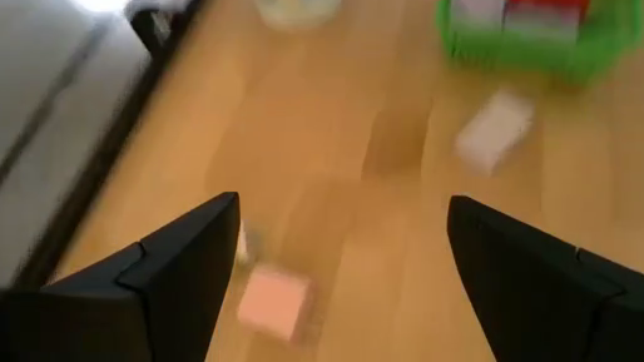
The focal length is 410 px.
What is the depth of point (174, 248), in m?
0.072
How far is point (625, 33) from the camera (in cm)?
30.8
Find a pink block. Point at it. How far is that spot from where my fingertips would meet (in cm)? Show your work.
Where the fingertips would meet: pixel (342, 211), depth ≈ 11.0 cm
Pink block: pixel (273, 303), depth ≈ 28.3 cm
Forward = object depth − fingertip depth = 28.3 − 11.0 = 17.3 cm
Right of the fingertips ≈ -3.2 cm
Down from the fingertips ≈ 9.5 cm
Total distance = √(forward² + right² + down²) = √(17.3² + (-3.2)² + 9.5²) = 20.0 cm
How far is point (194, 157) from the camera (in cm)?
39.3
